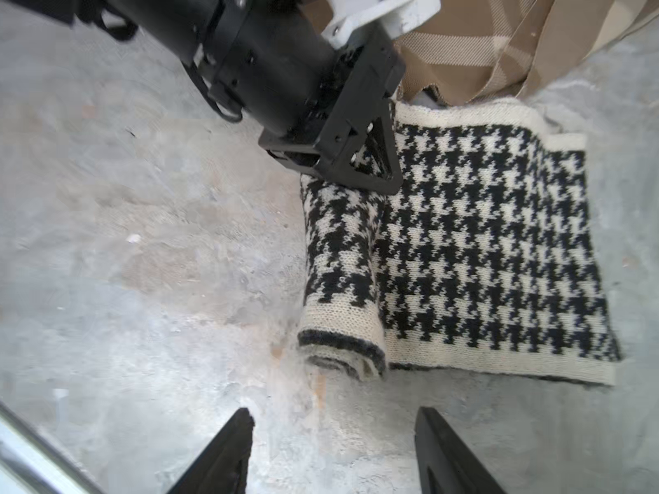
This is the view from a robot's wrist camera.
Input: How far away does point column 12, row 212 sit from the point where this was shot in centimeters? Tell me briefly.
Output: Around 21.9 centimetres.
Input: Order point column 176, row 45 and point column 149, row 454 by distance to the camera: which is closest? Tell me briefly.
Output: Point column 176, row 45 is closer.
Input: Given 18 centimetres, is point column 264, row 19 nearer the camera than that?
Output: Yes.
